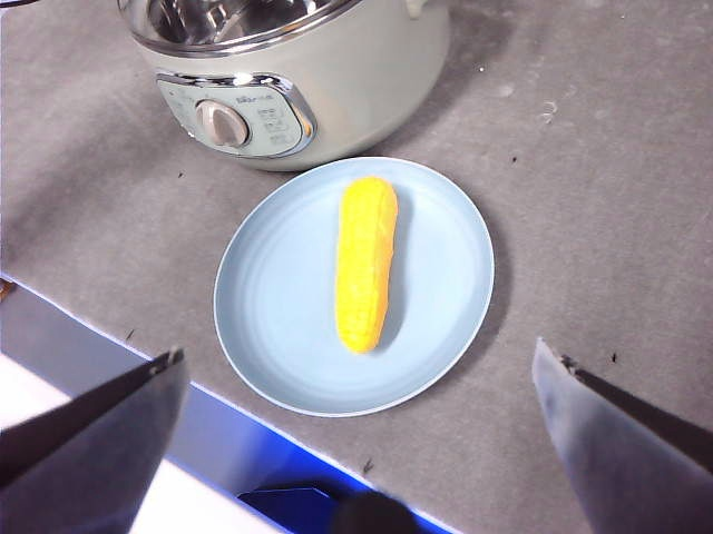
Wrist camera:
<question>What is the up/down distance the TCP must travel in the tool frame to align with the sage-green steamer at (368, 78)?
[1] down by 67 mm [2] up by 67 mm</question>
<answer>2</answer>
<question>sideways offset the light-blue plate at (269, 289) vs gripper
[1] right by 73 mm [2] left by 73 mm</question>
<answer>2</answer>
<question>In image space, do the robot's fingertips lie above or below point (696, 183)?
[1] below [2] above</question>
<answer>1</answer>
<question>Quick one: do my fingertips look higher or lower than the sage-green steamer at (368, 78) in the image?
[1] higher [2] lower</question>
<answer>2</answer>
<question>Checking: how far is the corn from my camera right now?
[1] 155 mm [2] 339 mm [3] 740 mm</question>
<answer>2</answer>
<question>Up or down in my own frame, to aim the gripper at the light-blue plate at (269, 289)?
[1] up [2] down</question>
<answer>2</answer>
